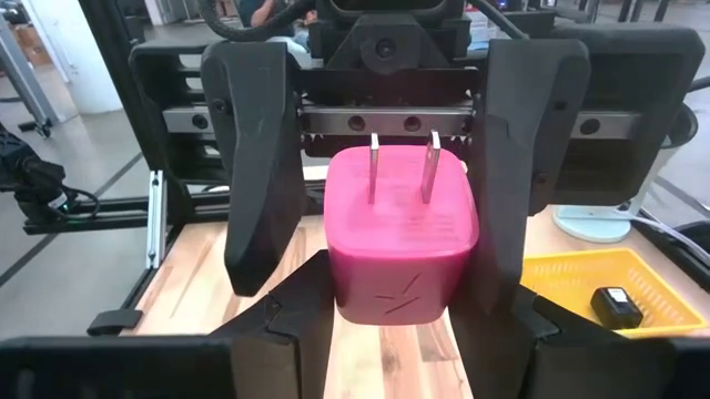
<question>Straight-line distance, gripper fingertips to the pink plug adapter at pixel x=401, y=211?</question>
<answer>approx. 3.4 cm</answer>
